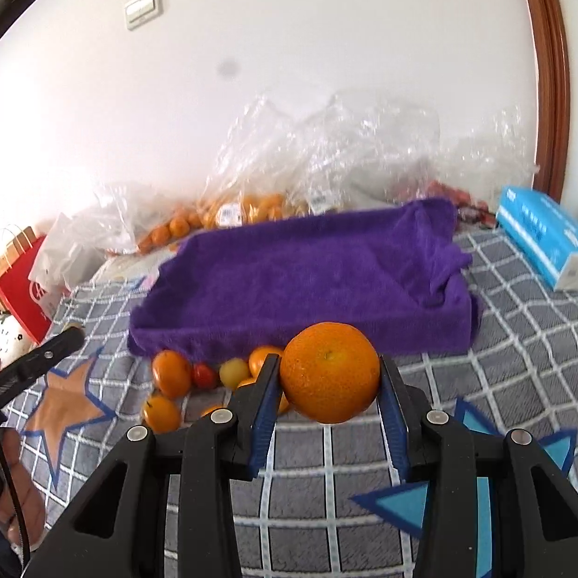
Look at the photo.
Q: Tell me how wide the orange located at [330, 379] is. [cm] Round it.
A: Roughly 4 centimetres.
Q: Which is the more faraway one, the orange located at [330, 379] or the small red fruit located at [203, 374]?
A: The small red fruit lies farther out.
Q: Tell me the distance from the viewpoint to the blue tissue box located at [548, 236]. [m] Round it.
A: Somewhere near 0.25 metres.
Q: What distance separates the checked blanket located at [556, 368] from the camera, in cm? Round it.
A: About 18 centimetres from the camera.
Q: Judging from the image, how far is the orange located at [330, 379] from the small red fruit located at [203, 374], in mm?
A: Around 170 millimetres.
